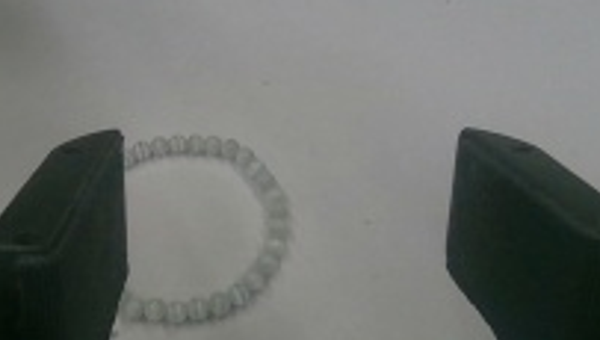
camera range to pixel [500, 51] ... 23 centimeters
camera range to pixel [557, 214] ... 8 centimeters
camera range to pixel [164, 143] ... 20 centimeters
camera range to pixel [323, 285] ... 18 centimeters
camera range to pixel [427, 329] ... 17 centimeters
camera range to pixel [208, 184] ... 20 centimeters
